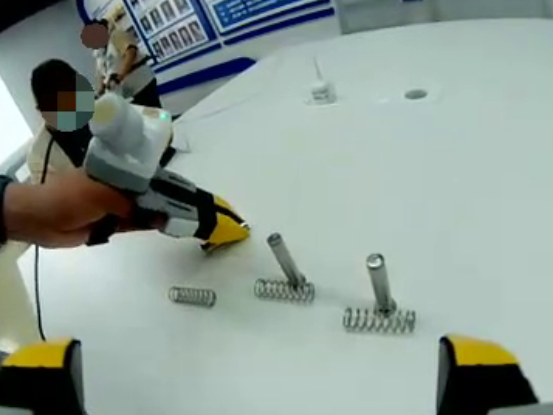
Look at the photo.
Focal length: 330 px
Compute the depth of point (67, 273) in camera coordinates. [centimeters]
Approx. 44.7 cm

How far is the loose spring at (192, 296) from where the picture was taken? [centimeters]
Approx. 30.7 cm

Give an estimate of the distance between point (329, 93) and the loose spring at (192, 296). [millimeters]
Approx. 417 mm

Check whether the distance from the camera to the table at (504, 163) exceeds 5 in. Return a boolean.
True

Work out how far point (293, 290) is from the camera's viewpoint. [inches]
Approx. 10.8 in

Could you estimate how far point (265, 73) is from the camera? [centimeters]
Approx. 95.2 cm

